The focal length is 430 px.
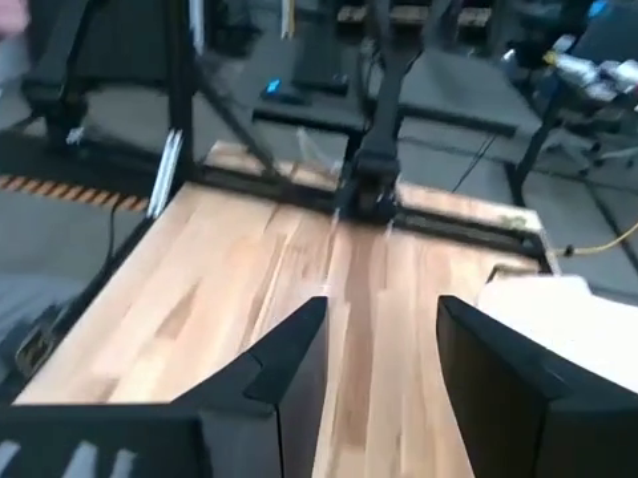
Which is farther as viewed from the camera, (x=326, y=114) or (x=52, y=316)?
(x=326, y=114)

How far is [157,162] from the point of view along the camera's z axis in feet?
2.920

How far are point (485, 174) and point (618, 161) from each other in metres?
1.440

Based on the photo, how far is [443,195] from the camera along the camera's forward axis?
98.8cm

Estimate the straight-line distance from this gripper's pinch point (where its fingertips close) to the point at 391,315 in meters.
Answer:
0.593

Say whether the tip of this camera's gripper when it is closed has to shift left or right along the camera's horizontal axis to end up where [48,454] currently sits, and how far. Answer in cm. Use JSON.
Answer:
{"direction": "left", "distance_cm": 4.1}

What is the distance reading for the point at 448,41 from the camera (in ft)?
1.584

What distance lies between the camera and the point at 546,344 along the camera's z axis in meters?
0.449

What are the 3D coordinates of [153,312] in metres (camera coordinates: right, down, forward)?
(-0.233, 0.104, 0.624)

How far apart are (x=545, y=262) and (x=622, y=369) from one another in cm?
46.8

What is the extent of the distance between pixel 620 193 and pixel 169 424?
3.903 metres

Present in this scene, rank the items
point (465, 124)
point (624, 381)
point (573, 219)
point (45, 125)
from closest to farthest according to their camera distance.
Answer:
point (624, 381) → point (45, 125) → point (465, 124) → point (573, 219)

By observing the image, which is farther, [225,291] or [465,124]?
[465,124]

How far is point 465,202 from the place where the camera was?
0.982m

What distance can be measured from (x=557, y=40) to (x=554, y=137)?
30.95 inches

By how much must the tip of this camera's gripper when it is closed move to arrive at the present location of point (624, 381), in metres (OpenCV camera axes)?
(0.279, 0.120, 0.287)

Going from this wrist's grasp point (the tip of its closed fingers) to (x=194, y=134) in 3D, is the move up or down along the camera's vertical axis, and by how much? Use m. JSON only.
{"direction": "up", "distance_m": 0.216}

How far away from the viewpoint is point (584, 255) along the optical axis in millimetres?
2457

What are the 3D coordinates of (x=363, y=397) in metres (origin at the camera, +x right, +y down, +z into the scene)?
(0.060, 0.209, 0.563)

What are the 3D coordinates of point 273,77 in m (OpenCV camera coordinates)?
(-0.122, -0.438, 1.176)

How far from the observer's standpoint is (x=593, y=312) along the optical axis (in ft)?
1.509

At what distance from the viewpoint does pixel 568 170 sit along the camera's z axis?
323.2 cm

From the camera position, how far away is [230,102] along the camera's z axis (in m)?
0.792

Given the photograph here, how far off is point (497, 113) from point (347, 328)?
2.496ft

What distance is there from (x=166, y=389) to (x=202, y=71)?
516 mm

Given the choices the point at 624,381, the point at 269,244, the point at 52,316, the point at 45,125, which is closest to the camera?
the point at 624,381

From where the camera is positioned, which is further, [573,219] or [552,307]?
[573,219]
